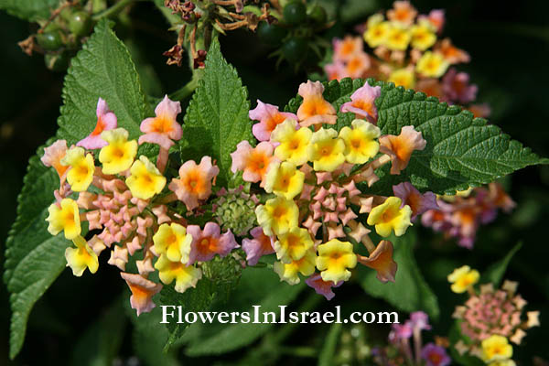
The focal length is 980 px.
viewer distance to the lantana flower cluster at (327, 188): 15.1 cm
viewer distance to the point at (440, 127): 16.1 cm
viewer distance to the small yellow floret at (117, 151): 14.9 cm
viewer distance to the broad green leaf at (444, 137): 16.1 cm
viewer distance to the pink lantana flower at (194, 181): 14.9 cm
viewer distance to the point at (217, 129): 15.9 cm
